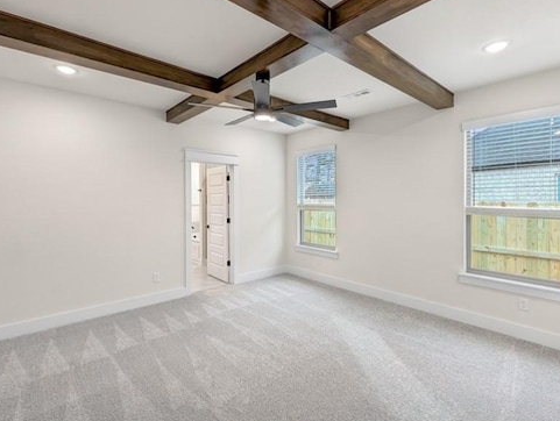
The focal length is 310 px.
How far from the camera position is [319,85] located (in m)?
3.30

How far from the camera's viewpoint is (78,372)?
2.56m

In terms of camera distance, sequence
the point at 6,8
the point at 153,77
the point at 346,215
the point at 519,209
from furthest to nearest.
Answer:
the point at 346,215
the point at 519,209
the point at 153,77
the point at 6,8

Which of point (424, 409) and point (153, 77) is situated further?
point (153, 77)

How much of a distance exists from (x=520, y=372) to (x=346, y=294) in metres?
2.25

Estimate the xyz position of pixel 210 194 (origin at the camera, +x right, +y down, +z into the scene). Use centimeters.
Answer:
(-135, -31, 581)

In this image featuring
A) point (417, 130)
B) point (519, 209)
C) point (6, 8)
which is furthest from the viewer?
point (417, 130)

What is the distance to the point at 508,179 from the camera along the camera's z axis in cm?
331

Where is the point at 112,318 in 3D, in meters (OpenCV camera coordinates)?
(-2.04, 1.30, 3.72)

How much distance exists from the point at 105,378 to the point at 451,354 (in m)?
3.01

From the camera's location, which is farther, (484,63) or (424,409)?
(484,63)

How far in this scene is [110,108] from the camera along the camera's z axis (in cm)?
377

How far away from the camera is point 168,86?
2884 millimetres

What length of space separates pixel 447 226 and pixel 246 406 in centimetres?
299

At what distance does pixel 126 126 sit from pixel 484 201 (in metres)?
4.46

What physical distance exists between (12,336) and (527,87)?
587 centimetres

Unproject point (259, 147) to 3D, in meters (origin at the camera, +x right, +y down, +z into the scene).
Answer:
(-0.39, -1.15, 5.43)

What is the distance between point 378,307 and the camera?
411 cm

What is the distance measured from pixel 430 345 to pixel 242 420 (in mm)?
1980

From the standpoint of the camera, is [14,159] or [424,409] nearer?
[424,409]

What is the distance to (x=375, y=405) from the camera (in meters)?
2.21

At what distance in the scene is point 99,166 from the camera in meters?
3.72

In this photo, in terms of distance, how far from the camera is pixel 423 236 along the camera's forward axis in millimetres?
3994
